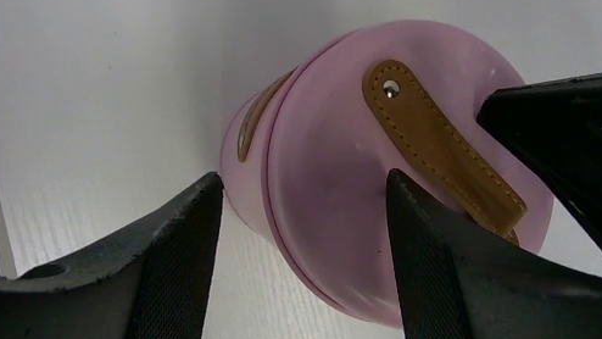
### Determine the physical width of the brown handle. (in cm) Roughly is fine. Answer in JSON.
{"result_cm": 2}

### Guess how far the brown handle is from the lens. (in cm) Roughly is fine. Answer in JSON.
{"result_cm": 15}

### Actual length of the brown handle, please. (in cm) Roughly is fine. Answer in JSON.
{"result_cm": 7}

